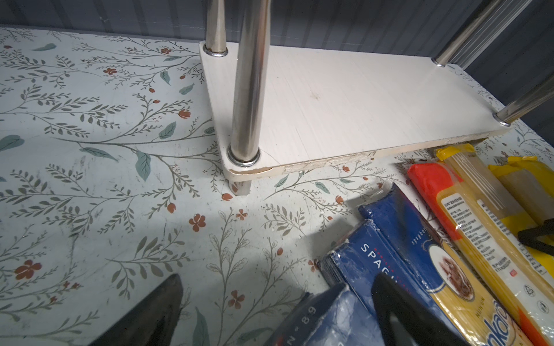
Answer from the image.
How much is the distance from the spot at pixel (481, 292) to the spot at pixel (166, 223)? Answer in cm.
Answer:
34.1
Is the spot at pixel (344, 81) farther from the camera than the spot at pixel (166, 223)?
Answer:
yes
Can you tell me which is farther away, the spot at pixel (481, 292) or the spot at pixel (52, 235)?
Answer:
spot at pixel (481, 292)
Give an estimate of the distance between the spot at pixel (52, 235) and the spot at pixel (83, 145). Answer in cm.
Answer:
9.5
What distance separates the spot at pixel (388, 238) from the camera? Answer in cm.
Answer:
21.3
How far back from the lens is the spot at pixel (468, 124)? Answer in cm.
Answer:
30.6
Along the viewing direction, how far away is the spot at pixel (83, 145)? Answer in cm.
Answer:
21.7
